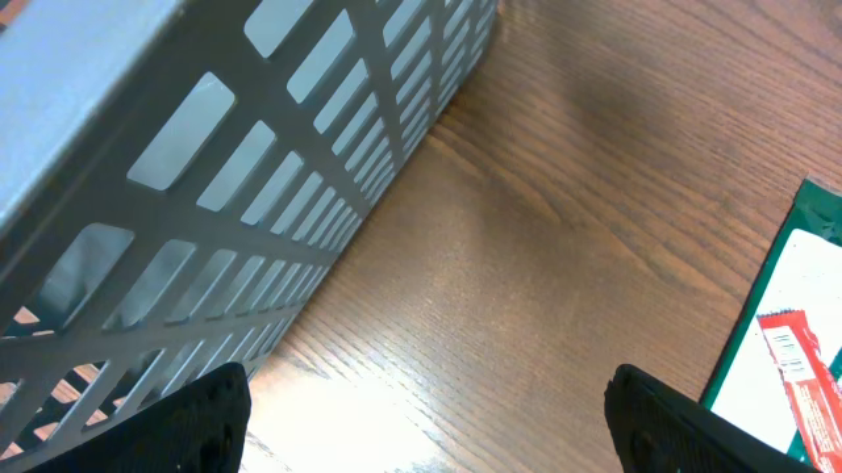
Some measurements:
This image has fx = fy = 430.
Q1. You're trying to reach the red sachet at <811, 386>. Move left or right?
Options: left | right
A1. right

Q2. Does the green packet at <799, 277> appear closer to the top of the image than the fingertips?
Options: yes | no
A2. yes

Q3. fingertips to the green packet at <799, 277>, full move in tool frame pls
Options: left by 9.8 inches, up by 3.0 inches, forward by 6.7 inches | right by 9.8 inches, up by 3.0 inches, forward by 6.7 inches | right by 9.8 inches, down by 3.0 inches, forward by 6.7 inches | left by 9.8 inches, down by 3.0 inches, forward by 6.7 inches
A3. right by 9.8 inches, down by 3.0 inches, forward by 6.7 inches

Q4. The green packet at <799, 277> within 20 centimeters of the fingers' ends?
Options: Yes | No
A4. No

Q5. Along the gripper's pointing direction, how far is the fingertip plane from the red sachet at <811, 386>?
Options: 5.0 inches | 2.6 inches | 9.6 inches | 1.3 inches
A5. 5.0 inches

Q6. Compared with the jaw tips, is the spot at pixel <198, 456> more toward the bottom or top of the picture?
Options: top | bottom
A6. bottom

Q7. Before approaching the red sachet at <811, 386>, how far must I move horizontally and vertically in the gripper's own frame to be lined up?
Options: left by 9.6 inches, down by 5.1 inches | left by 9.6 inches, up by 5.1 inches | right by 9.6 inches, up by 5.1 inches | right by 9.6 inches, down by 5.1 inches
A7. right by 9.6 inches, down by 5.1 inches

